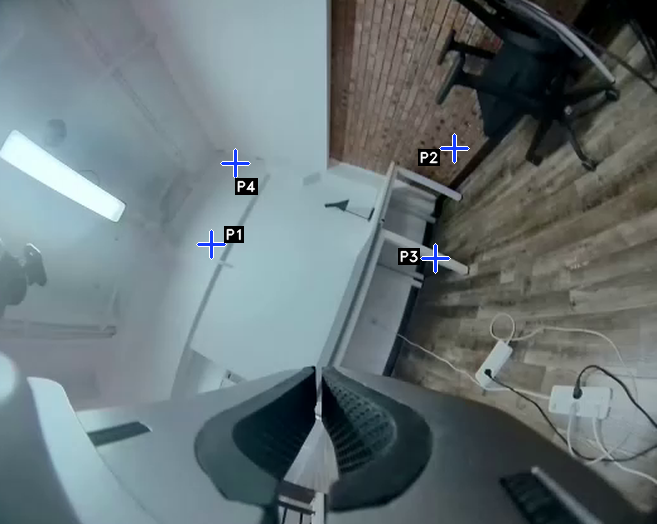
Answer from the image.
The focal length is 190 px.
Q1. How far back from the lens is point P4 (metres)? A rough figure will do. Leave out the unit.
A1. 2.1

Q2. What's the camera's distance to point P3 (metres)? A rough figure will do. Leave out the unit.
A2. 1.2

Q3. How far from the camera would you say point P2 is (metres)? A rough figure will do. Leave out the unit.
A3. 1.3

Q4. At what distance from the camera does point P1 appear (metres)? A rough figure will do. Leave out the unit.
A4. 1.8

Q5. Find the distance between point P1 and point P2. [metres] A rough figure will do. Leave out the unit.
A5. 2.4

